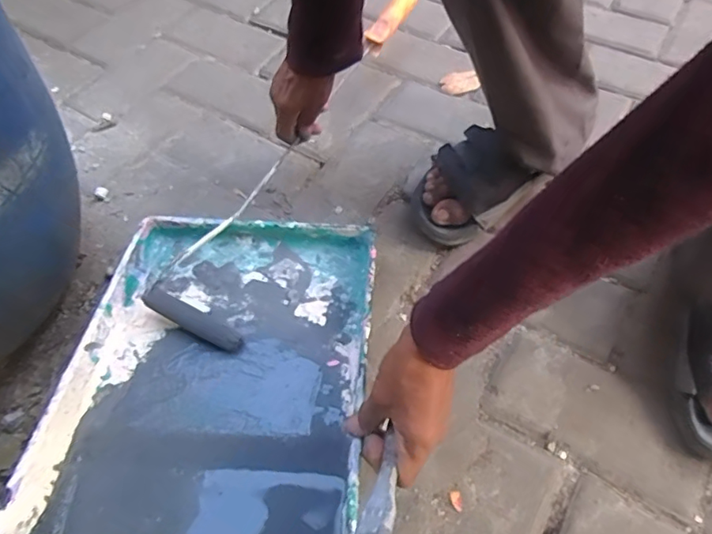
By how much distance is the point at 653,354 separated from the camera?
56.3 centimetres

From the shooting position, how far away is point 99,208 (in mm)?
713

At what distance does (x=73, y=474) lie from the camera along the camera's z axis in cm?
51.1

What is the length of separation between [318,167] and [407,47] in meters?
0.295

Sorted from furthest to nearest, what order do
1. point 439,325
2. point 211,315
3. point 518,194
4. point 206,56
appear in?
1. point 206,56
2. point 518,194
3. point 211,315
4. point 439,325

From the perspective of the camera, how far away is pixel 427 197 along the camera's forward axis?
2.191 feet

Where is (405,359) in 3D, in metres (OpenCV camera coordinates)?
(0.038, 0.069, 0.405)

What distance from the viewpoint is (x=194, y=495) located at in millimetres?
509

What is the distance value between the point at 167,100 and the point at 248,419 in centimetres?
55.5

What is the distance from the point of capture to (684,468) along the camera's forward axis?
1.660 ft

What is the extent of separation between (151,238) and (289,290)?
0.606 feet

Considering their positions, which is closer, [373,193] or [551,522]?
[551,522]

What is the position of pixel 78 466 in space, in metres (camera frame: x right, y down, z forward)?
(-0.254, 0.183, 0.512)

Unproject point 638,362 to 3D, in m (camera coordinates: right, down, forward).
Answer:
(0.296, 0.100, 0.562)

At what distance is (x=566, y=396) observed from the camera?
1.801 feet

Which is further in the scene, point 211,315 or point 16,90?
point 211,315

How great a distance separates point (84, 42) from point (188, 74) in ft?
0.650

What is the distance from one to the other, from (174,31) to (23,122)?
57.0 cm

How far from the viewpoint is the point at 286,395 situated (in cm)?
54.1

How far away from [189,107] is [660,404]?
2.441 ft

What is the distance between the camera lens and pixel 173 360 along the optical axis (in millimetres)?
568

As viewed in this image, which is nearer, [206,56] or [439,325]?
[439,325]

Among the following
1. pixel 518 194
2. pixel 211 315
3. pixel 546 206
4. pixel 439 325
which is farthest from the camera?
pixel 518 194
